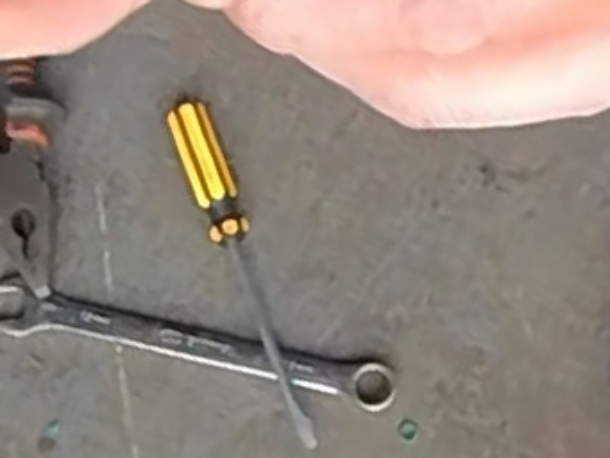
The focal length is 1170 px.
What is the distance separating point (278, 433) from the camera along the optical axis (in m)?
0.52

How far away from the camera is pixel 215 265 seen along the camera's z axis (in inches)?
21.29

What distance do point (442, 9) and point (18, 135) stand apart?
39.5 centimetres

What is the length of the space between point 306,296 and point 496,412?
0.328ft

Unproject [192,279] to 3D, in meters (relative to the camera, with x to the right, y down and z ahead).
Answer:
(-0.052, 0.024, 0.539)

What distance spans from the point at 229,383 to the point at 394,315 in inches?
3.22

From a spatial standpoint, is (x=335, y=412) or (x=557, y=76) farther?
(x=335, y=412)

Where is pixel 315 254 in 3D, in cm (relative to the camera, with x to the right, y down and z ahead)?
(0.5, 1.2, 54.5)

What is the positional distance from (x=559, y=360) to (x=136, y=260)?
197 millimetres

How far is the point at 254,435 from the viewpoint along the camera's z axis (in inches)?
20.51

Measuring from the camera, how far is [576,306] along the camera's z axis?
0.54 m

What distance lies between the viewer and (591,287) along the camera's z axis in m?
0.54

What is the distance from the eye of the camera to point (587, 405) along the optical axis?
53.0cm

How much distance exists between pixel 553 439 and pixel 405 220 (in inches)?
4.69

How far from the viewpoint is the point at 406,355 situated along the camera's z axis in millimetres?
535

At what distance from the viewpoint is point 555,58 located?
0.17 metres

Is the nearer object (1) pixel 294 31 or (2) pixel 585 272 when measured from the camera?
(1) pixel 294 31

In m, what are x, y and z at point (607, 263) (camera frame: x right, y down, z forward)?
(0.139, 0.016, 0.546)

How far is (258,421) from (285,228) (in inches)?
3.55

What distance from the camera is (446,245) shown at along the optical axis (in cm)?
55.0
